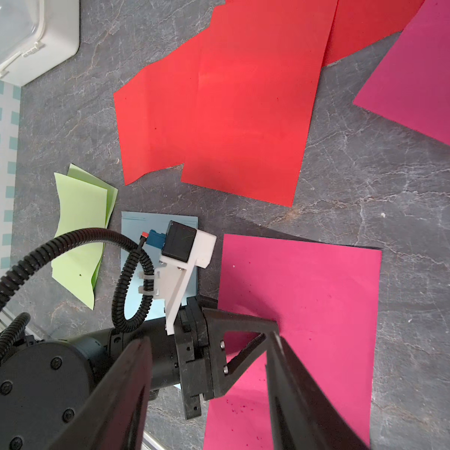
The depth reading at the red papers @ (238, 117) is 298 millimetres.
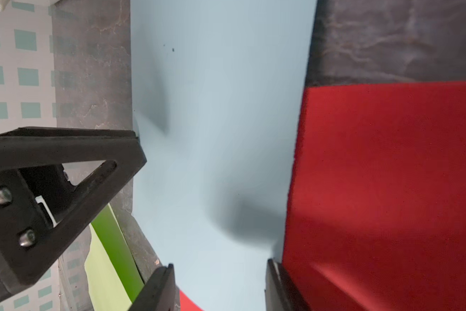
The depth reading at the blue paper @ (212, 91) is 116 millimetres.
